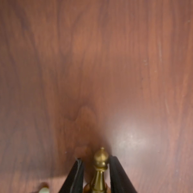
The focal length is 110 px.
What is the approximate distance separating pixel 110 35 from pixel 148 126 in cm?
8.3

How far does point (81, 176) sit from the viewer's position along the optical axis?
3.03 inches

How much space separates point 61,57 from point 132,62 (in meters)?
0.059

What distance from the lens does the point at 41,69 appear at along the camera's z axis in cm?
8.5

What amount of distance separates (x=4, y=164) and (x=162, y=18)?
0.175 m

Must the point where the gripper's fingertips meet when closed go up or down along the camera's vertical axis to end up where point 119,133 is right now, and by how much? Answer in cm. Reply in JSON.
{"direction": "up", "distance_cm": 1.9}

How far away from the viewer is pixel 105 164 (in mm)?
89

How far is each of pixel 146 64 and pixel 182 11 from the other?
1.90 inches

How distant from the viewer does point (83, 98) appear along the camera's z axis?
9.1 cm

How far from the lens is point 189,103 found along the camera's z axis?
0.334ft

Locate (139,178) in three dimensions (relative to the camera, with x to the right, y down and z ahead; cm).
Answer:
(4.5, 8.0, 11.1)

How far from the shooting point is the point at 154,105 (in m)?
0.099

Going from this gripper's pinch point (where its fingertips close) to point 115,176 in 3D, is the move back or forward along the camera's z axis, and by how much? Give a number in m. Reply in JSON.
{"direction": "back", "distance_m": 0.025}

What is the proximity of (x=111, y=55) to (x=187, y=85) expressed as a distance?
0.077 metres

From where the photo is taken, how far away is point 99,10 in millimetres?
82

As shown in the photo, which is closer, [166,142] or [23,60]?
[23,60]

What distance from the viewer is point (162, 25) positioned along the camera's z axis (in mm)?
87

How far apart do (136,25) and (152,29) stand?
14 millimetres

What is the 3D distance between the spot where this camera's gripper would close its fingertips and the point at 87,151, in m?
0.012

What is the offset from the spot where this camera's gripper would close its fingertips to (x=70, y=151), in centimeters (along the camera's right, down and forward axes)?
(-2.5, -0.4, 0.3)

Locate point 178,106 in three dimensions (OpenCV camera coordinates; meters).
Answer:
(0.079, 0.009, 0.101)

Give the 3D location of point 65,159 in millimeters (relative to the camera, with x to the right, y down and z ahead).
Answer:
(-28, 53, 98)

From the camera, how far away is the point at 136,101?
0.096 m

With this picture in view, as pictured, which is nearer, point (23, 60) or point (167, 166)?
point (23, 60)
